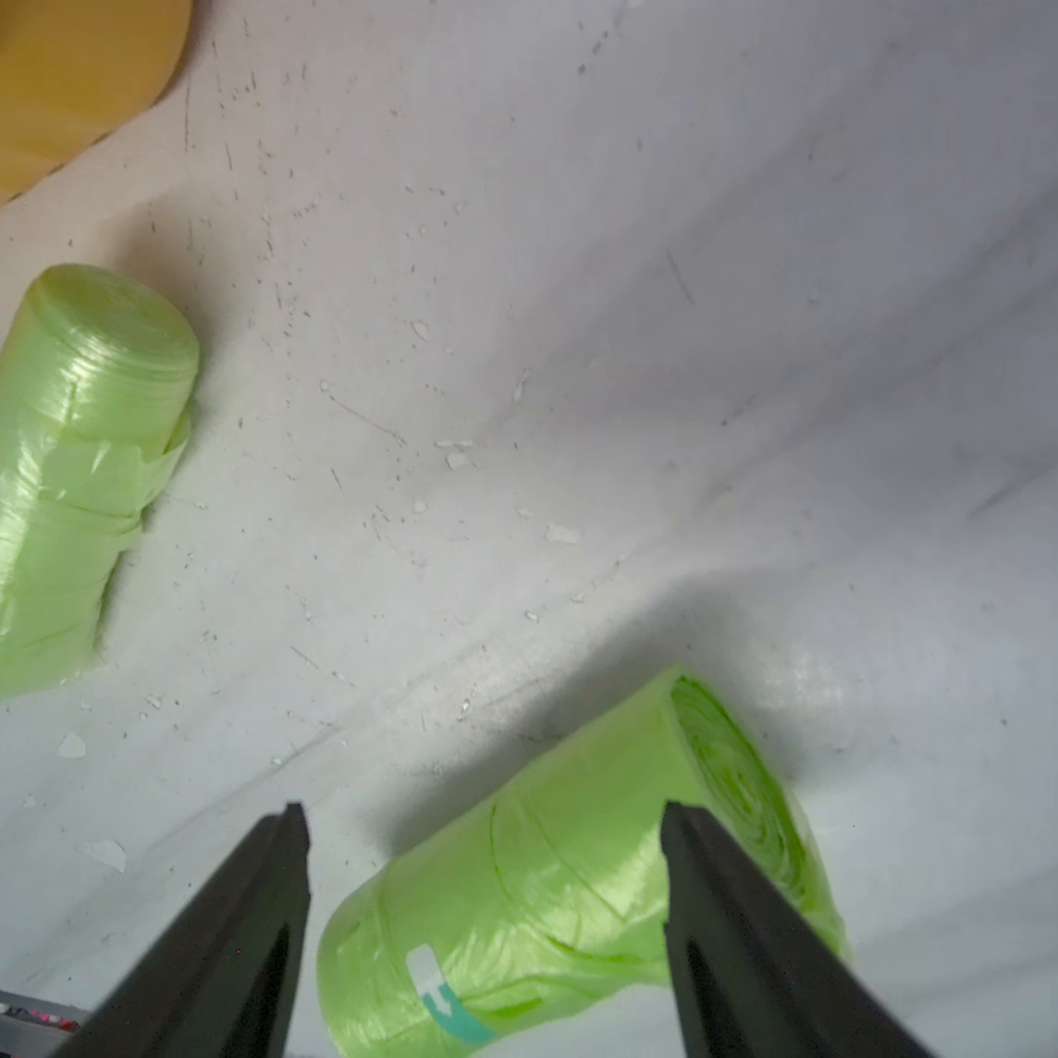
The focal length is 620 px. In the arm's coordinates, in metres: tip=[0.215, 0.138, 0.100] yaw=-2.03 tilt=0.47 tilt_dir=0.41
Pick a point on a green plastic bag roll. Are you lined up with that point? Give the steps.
Green plastic bag roll: at (78, 431)
Spot straight below the gripper: (597, 629)
Gap right in the image ≈ -0.137 m
Gap up in the image ≈ 0.052 m
Image right, in the arm's axes = (cos(yaw), sin(yaw)) = (cos(-2.03), sin(-2.03)) = (-0.443, -0.896)
Image up, in the arm's axes = (-sin(yaw), cos(yaw)) = (0.896, -0.443)
Move = gap right * image right + gap up * image up = -0.137 * (-0.443, -0.896) + 0.052 * (0.896, -0.443) = (0.107, 0.100) m
Goal = tip + move = (0.215, 0.138) + (0.107, 0.100) = (0.322, 0.238) m
Length of the move = sqrt(0.107^2 + 0.100^2) = 0.146 m
Lined up (within 0.02 m)? 0.146 >= 0.02, so no
